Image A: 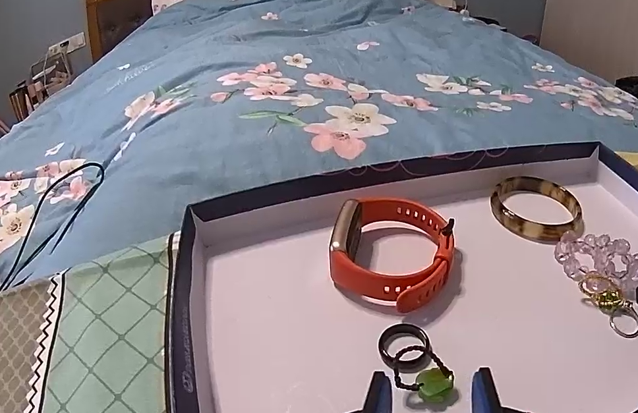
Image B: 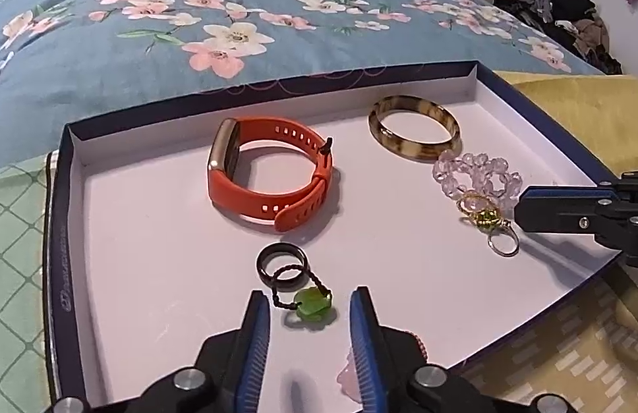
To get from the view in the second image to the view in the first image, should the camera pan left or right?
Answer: left
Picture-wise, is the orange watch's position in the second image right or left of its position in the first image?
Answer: left
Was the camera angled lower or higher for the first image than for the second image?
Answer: higher
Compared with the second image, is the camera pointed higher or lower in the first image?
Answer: higher
